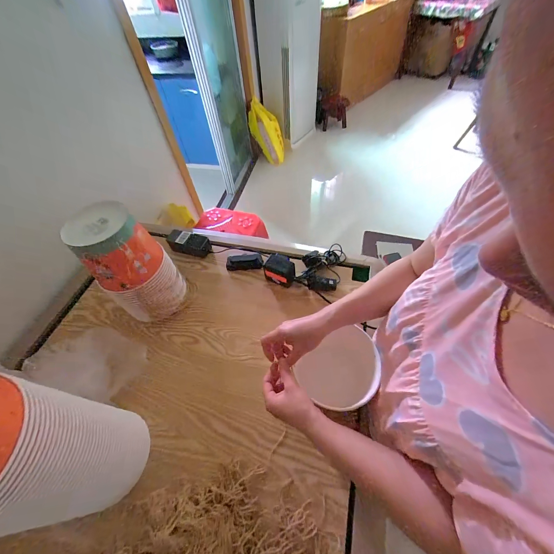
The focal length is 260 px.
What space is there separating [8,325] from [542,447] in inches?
41.33

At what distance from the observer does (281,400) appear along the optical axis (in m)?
0.403

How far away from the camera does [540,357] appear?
0.634 feet

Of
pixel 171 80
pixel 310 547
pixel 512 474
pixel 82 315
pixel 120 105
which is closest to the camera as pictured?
pixel 512 474

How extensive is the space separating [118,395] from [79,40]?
114.8cm

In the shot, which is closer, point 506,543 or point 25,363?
point 506,543

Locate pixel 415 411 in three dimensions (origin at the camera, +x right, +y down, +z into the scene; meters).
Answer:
(0.155, 0.150, 0.286)

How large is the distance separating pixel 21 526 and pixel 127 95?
1232 millimetres

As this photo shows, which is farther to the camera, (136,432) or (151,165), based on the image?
(151,165)

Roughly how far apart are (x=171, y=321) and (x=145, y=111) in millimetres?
916

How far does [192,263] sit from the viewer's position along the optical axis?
2.513 feet

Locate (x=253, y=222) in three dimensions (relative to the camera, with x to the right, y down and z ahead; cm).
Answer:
(-10.3, -23.4, 110.5)

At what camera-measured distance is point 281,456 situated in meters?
0.495

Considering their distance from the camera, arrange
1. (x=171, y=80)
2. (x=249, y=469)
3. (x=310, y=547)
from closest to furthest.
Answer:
(x=310, y=547) < (x=249, y=469) < (x=171, y=80)

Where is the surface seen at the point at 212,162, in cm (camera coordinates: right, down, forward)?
(-59.6, -105.4, 236.8)

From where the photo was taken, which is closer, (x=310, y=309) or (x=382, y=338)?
(x=382, y=338)

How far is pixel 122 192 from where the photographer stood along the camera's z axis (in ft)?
3.558

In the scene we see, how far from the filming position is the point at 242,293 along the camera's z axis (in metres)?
0.719

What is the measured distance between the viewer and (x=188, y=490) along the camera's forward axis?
45.8 centimetres

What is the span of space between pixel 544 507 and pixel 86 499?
59.0cm

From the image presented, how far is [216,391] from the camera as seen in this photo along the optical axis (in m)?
0.579

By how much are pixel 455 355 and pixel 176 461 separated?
52.1 cm

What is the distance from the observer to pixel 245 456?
49.4 centimetres
